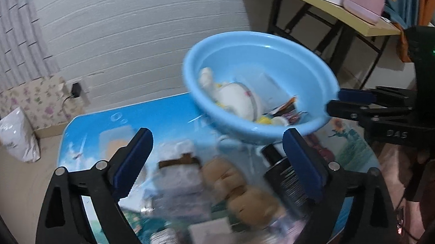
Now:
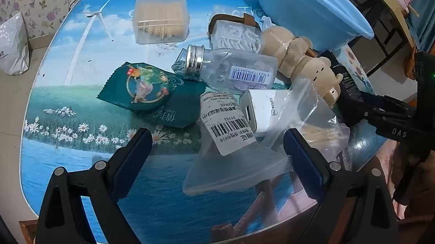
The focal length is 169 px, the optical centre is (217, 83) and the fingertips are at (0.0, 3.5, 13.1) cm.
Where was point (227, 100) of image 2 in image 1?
[162, 238]
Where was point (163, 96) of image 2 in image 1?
[138, 230]
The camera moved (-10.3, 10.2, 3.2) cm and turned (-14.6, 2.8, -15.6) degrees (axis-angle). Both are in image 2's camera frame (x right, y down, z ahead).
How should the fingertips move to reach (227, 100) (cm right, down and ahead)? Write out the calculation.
Same point in image 1: (162, 238)
Lens distortion: too large to triangulate
Depth ≈ 11.6 cm
Right of the camera = (x - centre x) × depth / focal length = (227 - 217) × 11.6 / 169 = 0.7 cm
Down from the camera = (y - centre y) × depth / focal length = (100 - 83) × 11.6 / 169 = 1.2 cm
Offset = (right, down, depth) - fingertips = (0.7, 1.2, 11.6) - (0.0, 3.5, 13.1) = (0.7, -2.3, -1.5) cm
Between the fingers? no
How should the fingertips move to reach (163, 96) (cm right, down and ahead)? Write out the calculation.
Same point in image 1: (138, 230)
Lens distortion: too large to triangulate
Depth ≈ 13.3 cm
Right of the camera ≈ -4.5 cm
Down from the camera ≈ 1.1 cm
Offset = (right, down, depth) - fingertips = (-4.5, 1.1, 13.3) - (0.0, 3.5, 13.1) = (-4.5, -2.4, 0.2) cm
Between the fingers? no
